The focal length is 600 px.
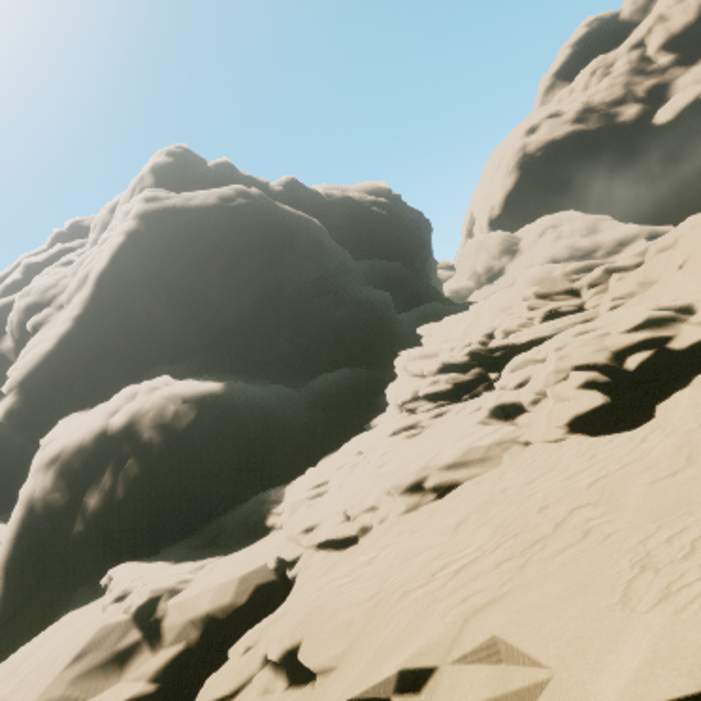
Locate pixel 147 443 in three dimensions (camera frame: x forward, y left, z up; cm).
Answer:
(2357, 782, -370)

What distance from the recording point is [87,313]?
36.6 meters

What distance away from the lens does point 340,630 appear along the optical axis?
6352mm

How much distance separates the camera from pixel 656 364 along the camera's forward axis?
11.9m

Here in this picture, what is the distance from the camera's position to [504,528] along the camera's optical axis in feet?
22.1

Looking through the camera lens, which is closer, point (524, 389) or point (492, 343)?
point (524, 389)

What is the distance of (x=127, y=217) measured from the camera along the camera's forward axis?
42.8 meters

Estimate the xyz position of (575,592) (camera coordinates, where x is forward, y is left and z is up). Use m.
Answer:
(3.53, -1.39, -1.49)

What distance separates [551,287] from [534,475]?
466 inches

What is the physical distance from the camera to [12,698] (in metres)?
15.7

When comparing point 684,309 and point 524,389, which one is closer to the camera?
point 684,309

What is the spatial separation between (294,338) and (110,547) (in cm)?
1877

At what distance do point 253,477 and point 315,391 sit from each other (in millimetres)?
7286

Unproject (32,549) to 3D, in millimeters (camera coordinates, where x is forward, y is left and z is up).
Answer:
(22862, 11968, -7588)

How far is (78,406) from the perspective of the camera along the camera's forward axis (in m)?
31.3

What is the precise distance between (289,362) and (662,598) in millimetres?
34609

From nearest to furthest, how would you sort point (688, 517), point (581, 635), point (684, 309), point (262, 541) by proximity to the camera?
point (581, 635), point (688, 517), point (684, 309), point (262, 541)

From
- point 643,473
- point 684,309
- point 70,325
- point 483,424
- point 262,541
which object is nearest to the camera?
point 643,473

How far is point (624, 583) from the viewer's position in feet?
11.1

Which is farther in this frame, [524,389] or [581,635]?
[524,389]

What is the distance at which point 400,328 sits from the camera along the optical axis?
1572 inches

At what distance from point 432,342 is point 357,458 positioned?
5.63m

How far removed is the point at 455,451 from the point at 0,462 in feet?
93.8
